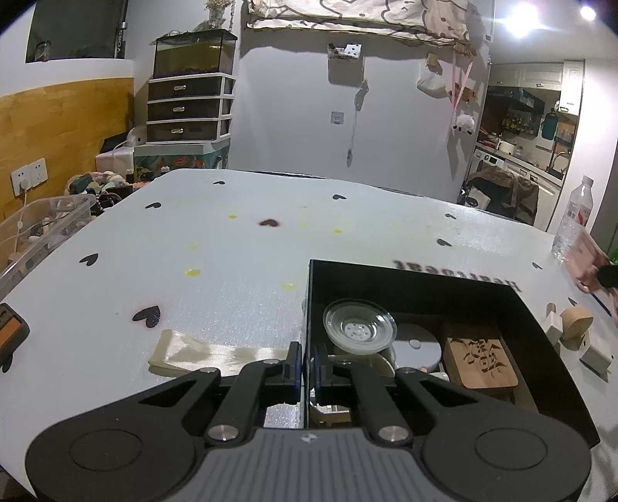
Input: I need the actual distance from point (397, 90) to point (157, 297), not the on-screen one. (in cm) Leave out the unit.
Output: 124
Input: I want to know how far point (517, 273) is from the camera. (in cm) Leave out the unit.
Output: 40
Input: What is the Euclidean distance between point (232, 344) and point (377, 290)? (in cm) Leave out the unit.
Output: 13
Input: In this photo, does point (215, 327) lie less than 52 cm from the point the shot was taken from? (yes/no)
Output: Yes.
